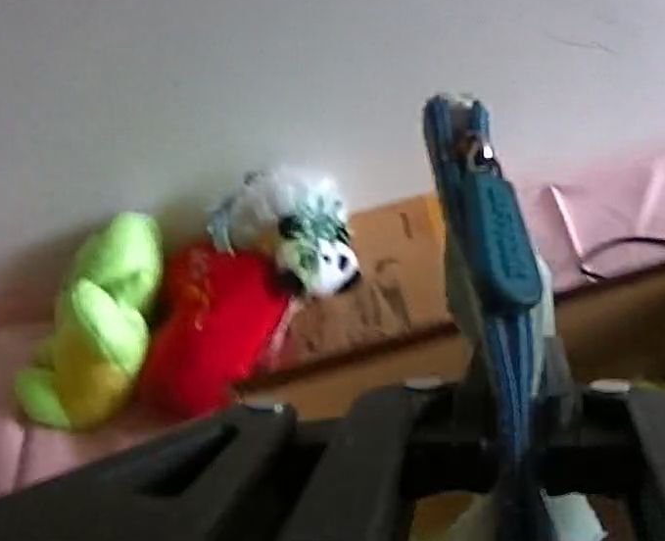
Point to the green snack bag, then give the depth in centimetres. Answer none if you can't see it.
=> none
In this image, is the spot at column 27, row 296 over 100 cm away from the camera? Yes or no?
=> no
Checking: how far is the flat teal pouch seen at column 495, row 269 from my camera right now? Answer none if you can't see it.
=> It's roughly 9.9 cm from the lens.
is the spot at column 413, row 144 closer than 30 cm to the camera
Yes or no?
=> no
